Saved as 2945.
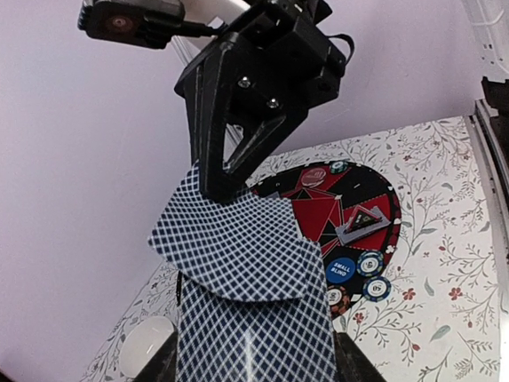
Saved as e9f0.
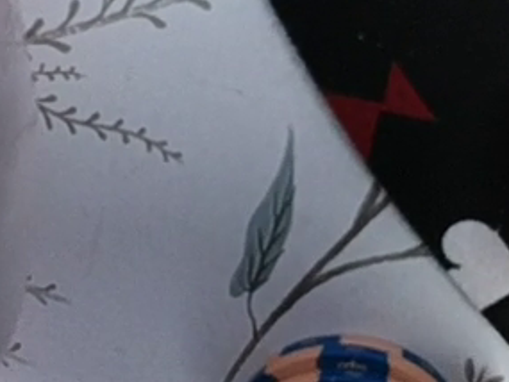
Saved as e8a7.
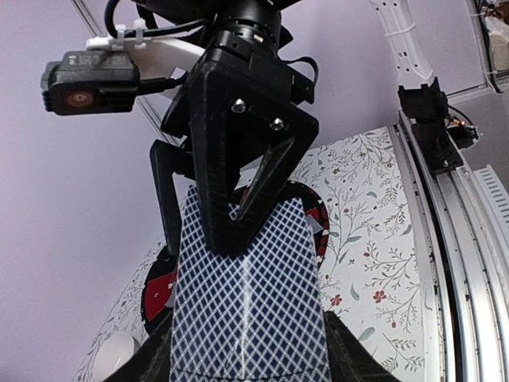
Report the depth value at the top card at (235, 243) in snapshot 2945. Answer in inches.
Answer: Roughly 4.8 inches.
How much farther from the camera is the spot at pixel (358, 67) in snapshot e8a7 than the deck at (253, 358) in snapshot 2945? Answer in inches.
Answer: 21.8 inches.
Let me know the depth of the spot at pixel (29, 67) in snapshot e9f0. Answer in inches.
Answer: Roughly 3.9 inches.
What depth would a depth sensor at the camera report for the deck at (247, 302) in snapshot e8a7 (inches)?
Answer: Roughly 3.6 inches.
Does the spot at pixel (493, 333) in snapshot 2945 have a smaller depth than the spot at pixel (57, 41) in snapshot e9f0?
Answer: Nope.
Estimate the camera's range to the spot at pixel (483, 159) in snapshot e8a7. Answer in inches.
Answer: Roughly 14.5 inches.
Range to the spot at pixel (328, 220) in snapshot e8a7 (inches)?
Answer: Roughly 19.3 inches.
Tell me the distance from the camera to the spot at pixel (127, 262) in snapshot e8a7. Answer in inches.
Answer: Roughly 27.6 inches.
